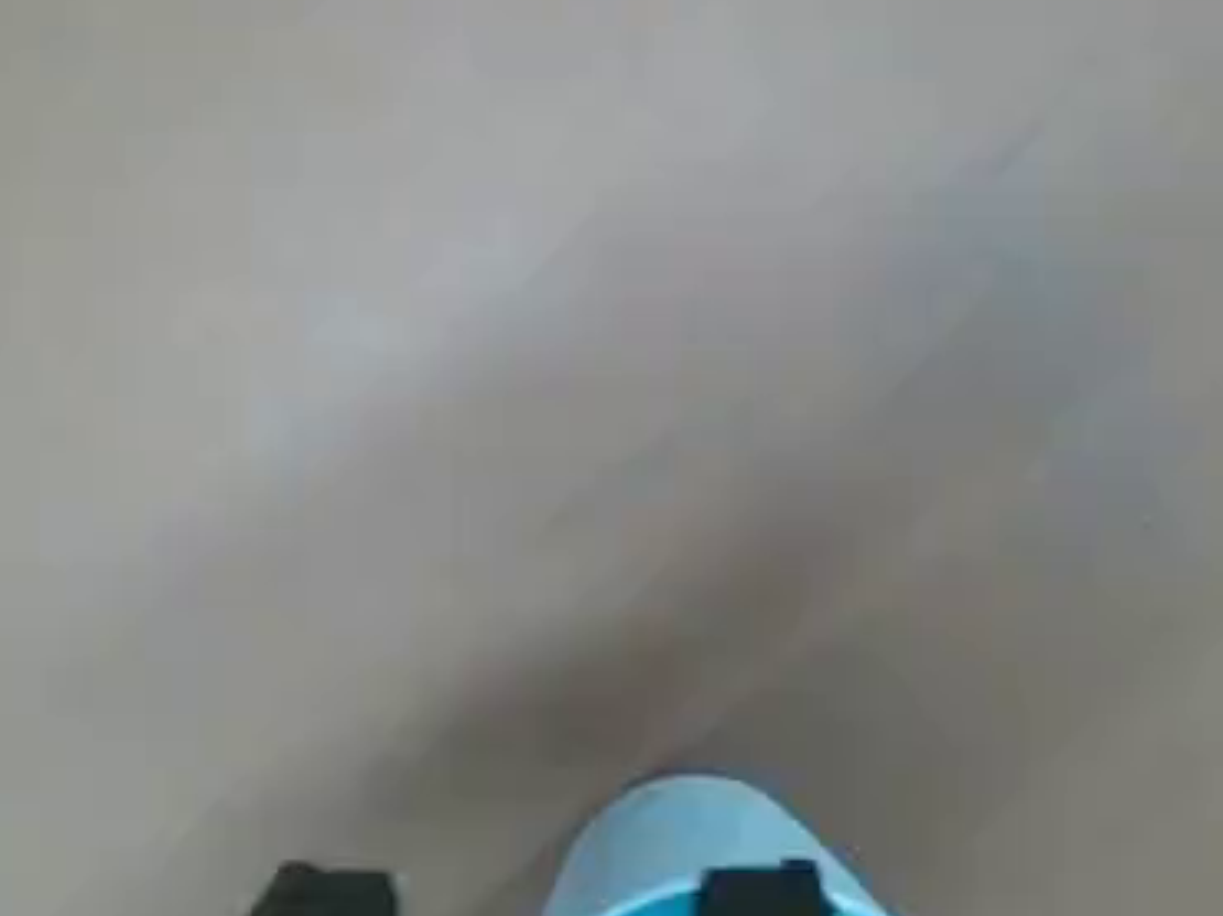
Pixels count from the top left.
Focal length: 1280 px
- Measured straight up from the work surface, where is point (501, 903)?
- It's 0 millimetres up.
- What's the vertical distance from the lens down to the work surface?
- It's 268 millimetres up.
